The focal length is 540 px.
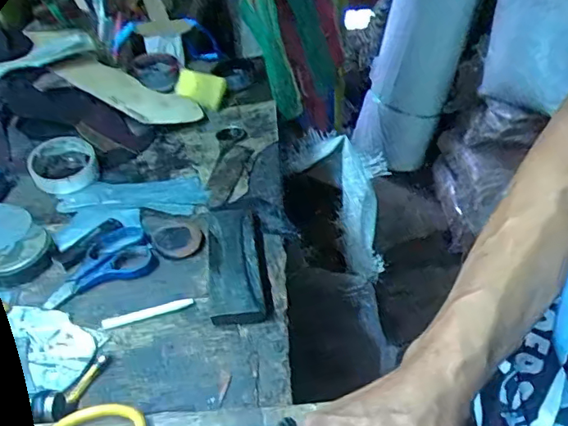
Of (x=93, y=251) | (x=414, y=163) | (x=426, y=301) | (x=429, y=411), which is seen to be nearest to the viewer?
(x=429, y=411)

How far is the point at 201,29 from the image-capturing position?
94.4 centimetres

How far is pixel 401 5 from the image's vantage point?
5.760 feet

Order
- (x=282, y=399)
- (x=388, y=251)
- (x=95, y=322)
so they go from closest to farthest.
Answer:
(x=282, y=399)
(x=95, y=322)
(x=388, y=251)

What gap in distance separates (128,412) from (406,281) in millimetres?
1398

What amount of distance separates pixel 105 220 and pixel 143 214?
0.044 meters

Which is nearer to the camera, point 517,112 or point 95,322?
point 95,322

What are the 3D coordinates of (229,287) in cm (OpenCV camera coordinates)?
(-5.4, 7.3, 52.2)

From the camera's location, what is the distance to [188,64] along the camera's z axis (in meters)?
0.981

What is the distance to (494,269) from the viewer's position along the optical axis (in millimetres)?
335

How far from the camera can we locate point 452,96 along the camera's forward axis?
1.946m

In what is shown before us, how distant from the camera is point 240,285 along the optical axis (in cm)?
51.9

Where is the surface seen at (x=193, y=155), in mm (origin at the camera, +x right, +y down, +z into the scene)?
(-128, -81, 755)

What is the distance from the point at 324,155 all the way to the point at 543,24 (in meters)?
0.973

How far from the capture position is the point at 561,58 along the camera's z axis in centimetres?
157.5

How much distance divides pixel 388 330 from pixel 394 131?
2.459 ft

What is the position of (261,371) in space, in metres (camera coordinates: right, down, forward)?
(-0.019, 0.136, 0.460)

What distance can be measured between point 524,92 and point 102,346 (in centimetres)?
152.3

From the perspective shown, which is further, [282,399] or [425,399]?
[282,399]

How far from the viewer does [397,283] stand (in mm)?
1690

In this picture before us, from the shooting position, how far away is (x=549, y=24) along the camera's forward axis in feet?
5.028

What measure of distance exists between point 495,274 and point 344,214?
583 mm
